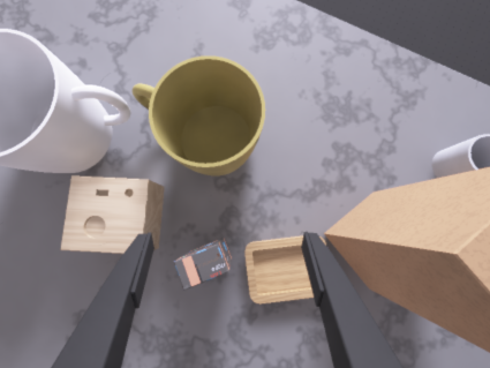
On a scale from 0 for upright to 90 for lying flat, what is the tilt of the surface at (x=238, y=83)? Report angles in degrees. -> 3 degrees.
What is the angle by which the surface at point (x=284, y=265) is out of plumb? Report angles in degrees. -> 90 degrees.
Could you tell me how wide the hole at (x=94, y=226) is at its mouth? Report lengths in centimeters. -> 1.8 centimeters.
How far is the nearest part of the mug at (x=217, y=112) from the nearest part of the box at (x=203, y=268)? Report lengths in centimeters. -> 5.6 centimeters.
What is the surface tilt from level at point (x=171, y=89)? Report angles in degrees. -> 88 degrees.
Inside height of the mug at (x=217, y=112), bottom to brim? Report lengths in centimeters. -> 8.8 centimeters.
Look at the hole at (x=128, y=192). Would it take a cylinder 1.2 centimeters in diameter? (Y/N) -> N.
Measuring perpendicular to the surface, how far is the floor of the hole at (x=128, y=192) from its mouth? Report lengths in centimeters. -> 0.6 centimeters.
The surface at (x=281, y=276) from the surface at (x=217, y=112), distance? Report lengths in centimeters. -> 17.8 centimeters.
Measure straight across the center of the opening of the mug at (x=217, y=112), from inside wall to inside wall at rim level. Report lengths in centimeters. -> 8.5 centimeters.
